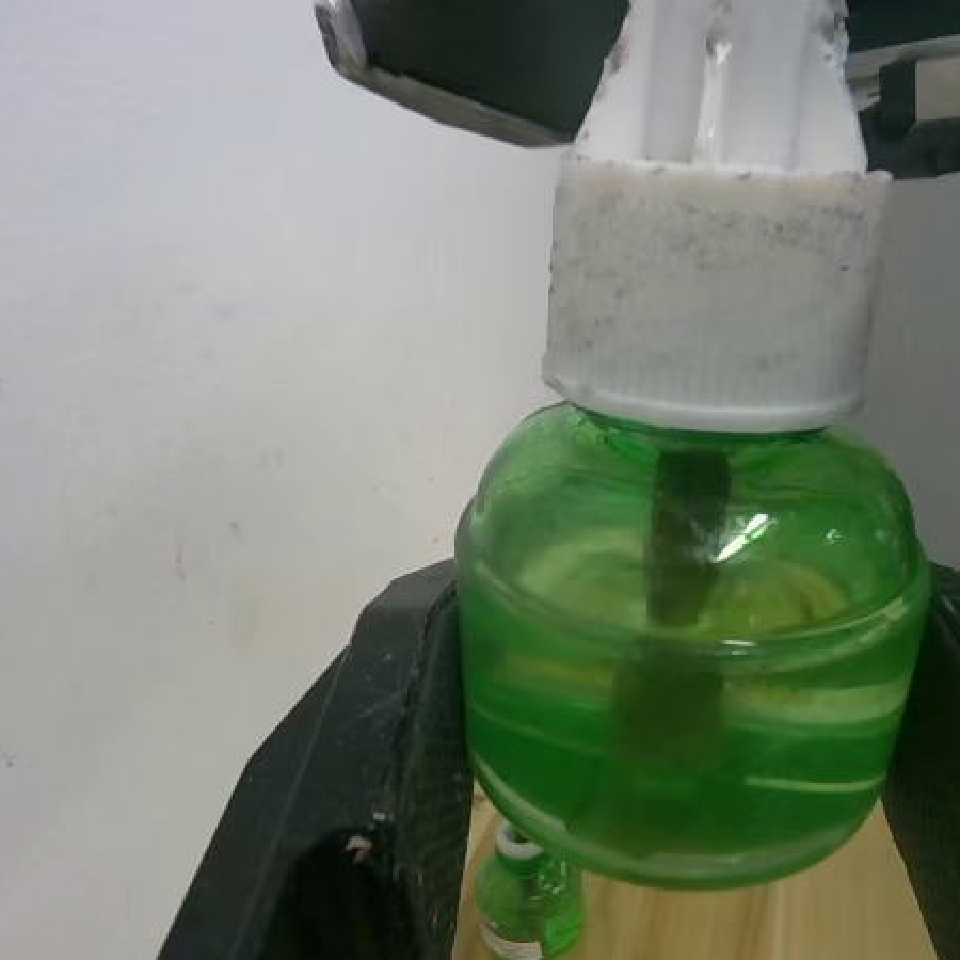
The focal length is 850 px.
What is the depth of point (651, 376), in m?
0.061
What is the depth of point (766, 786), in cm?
6.9
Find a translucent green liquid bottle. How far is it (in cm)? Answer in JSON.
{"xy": [696, 606], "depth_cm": 6.4}
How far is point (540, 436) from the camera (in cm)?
7.3
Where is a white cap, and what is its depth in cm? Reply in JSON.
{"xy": [720, 212], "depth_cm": 5.7}
